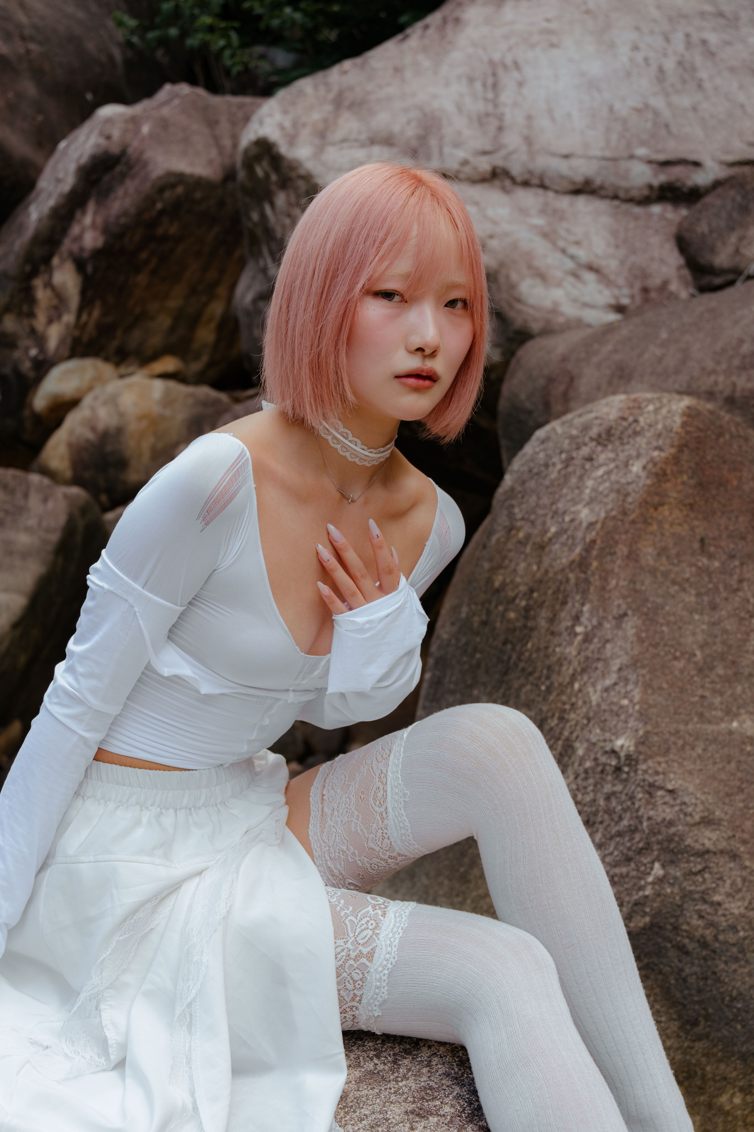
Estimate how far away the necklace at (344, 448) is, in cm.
163.0
